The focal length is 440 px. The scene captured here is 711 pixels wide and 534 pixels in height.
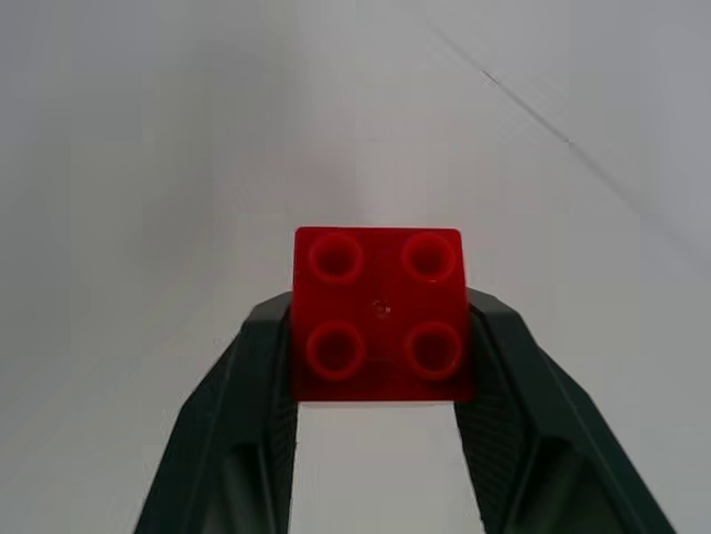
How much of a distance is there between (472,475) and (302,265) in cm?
4.9

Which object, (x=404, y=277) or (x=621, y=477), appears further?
(x=404, y=277)

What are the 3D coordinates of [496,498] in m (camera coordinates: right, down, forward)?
(0.023, 0.036, 0.067)

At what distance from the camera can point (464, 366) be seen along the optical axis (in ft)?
0.248

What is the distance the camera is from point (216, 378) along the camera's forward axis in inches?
2.55

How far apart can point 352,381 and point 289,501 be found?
2.4 centimetres

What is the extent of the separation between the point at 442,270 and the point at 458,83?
0.643 feet

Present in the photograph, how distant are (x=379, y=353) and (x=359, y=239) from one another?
0.81 inches

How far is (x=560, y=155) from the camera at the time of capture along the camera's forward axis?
0.770ft

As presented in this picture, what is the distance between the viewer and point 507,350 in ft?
0.222

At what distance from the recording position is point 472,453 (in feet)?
0.255

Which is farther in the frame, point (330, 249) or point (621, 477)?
point (330, 249)

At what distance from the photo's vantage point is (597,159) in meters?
0.238

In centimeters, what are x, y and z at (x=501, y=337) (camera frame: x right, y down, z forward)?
(2.4, 1.2, 7.0)

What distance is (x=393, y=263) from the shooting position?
79 millimetres

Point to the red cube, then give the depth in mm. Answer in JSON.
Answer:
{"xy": [378, 315], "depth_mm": 77}

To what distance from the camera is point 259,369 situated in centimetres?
6.5
